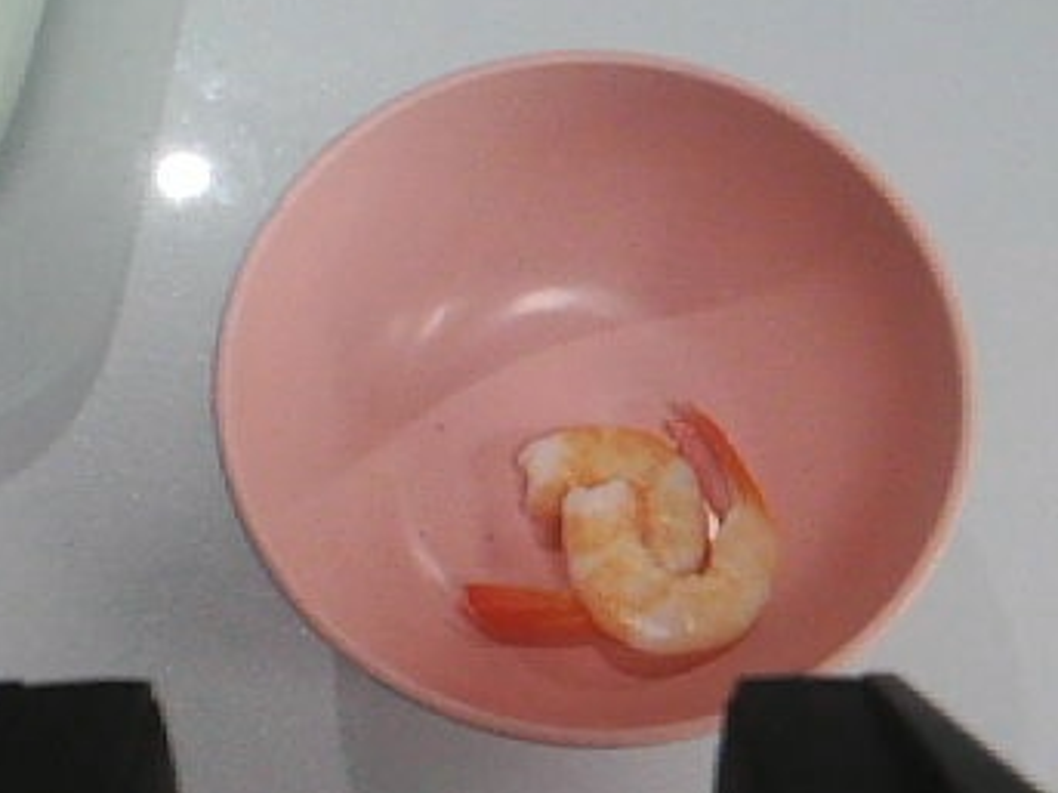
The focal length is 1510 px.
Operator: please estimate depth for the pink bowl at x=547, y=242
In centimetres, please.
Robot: 32.1 cm
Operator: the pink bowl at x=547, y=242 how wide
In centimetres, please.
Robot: 13.3 cm
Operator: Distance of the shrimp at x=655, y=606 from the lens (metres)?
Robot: 0.291 m
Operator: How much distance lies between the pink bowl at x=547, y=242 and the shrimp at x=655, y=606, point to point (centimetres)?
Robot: 8.1 cm
